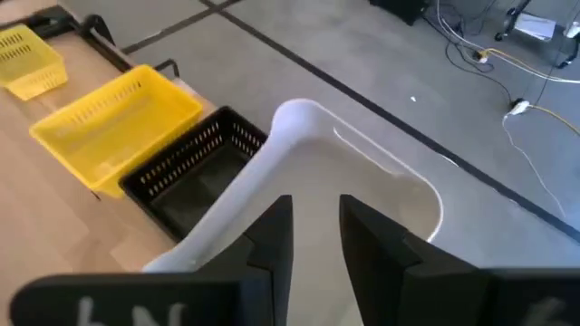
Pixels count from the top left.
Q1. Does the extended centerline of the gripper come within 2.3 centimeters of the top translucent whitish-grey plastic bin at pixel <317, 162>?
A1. no

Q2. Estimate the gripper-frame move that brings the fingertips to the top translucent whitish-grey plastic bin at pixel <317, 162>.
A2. 0.7 inches right, 1.9 inches down, 7.1 inches forward

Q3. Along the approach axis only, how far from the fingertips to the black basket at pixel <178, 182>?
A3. roughly 9.6 inches

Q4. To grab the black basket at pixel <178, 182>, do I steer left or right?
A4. left

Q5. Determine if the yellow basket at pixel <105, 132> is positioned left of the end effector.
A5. yes

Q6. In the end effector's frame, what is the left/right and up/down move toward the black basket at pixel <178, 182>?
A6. 6.0 inches left, 3.9 inches down

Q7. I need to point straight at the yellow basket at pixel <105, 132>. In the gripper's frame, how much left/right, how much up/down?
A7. 10.1 inches left, 1.7 inches down

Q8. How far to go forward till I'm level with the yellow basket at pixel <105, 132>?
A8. roughly 11.2 inches

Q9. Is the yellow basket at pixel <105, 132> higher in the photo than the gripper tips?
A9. yes

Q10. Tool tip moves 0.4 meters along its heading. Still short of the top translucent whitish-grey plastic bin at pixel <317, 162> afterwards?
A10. no

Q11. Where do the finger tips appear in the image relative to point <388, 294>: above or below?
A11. above

